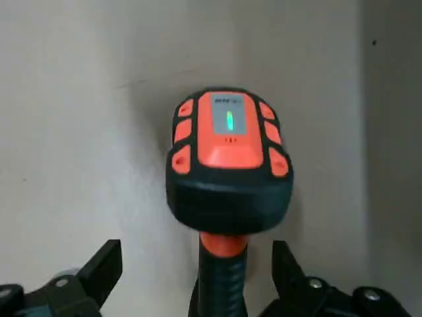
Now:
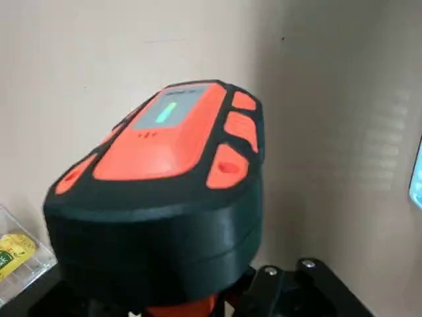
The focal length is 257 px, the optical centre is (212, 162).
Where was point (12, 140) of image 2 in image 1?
out of view
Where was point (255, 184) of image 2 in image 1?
on the gripper
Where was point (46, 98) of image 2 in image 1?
out of view
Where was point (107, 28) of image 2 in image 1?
[46, 72]
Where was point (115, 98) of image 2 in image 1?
[82, 190]
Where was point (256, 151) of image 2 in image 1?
on the gripper
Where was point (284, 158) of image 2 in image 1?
[387, 239]
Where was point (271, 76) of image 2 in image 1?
[357, 112]
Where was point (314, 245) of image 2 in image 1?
out of view
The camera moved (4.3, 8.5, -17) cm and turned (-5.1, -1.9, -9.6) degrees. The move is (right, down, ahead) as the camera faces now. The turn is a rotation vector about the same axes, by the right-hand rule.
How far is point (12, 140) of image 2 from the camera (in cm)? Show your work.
Same point in image 1: out of view, so can't triangulate
Estimated depth ≈ 43.6 cm
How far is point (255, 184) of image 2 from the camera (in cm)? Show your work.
Same point in image 1: it moves with the camera, so can't triangulate
Estimated depth ≈ 6.6 cm
